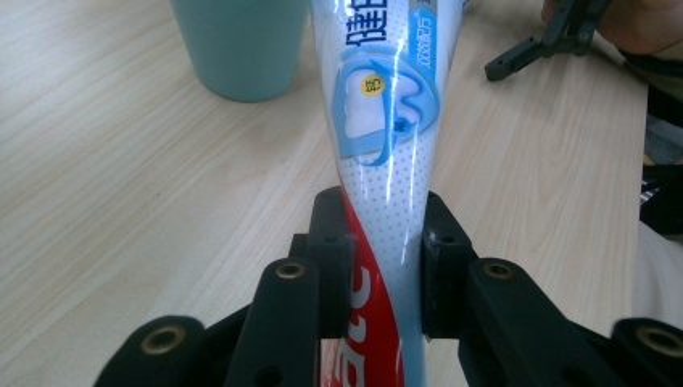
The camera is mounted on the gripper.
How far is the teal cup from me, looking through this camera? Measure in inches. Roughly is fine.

8

